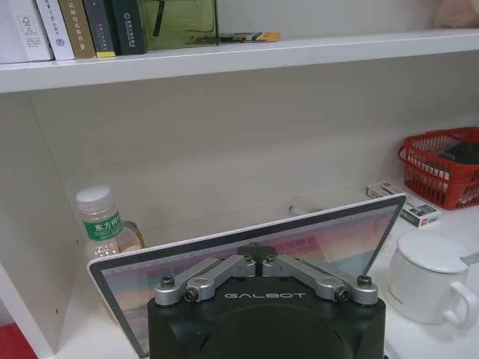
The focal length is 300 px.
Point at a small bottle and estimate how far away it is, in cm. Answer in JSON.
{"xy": [99, 220], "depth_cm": 34.4}
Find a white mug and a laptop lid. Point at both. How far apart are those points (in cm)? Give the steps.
White mug: at (428, 277), depth ≈ 36.4 cm
Laptop lid: at (224, 250), depth ≈ 25.7 cm
Offset in the image plane ≈ 25.4 cm
Depth offset = 36.4 − 25.7 = 10.7 cm
Distance = √(offset in the image plane² + depth offset²) = √(25.4² + 10.7²) = 27.6 cm
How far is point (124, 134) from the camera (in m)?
0.517
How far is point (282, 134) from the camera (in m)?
0.608
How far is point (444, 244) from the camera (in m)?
0.391
